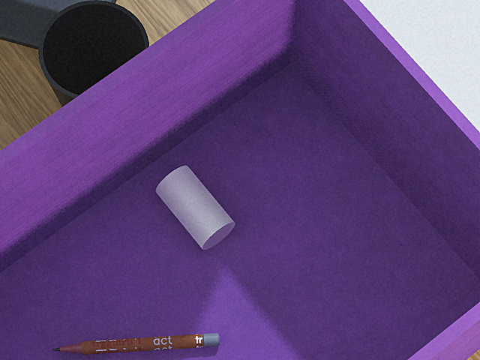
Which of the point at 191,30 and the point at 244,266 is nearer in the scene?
the point at 191,30

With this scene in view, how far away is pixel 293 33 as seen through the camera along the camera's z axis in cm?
103.8

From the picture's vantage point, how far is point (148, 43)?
38.40 inches

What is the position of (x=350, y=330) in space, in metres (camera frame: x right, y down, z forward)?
(0.078, 0.106, 1.016)

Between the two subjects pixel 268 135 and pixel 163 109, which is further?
pixel 268 135

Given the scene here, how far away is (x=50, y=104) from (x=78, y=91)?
24 mm

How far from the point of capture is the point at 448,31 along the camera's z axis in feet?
7.040

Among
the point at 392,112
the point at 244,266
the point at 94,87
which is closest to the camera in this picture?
the point at 94,87

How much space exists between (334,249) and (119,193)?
161 mm

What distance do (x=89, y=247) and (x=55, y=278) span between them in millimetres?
33

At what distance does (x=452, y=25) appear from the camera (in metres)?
2.150

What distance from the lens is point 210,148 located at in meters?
1.063

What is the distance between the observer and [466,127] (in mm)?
890

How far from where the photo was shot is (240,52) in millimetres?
998

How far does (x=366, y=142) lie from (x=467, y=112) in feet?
3.534

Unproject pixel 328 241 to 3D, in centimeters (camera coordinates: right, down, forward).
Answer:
(6.3, 4.4, 103.9)

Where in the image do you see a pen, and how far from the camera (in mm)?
[142, 344], 1001 mm

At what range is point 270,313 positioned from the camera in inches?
40.15
